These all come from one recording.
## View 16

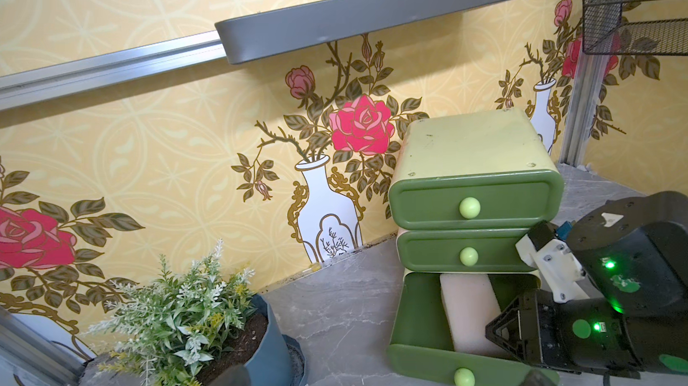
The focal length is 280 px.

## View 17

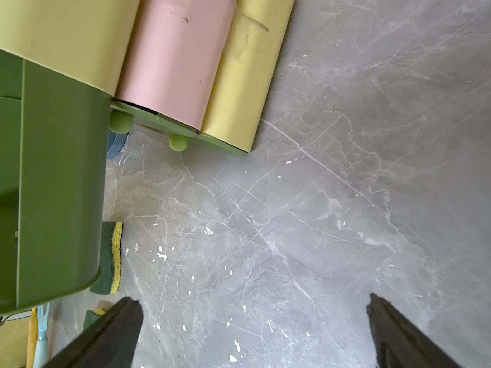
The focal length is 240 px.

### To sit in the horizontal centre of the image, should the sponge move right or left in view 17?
right

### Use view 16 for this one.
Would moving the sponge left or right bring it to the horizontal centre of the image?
left

